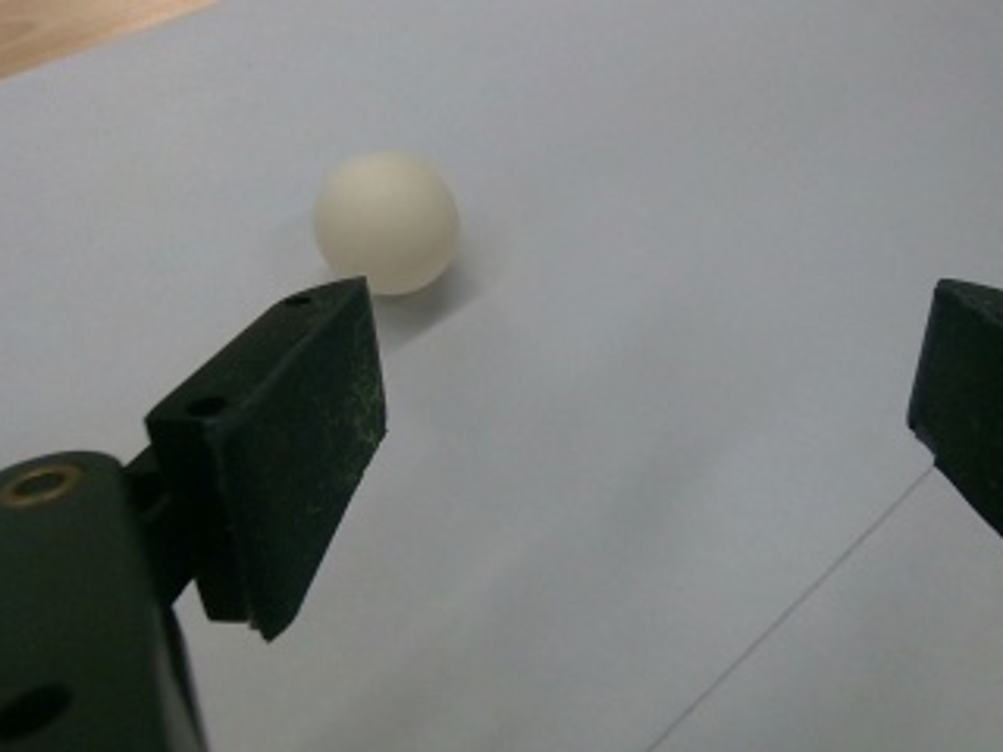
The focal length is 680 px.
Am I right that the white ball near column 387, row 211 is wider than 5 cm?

No.

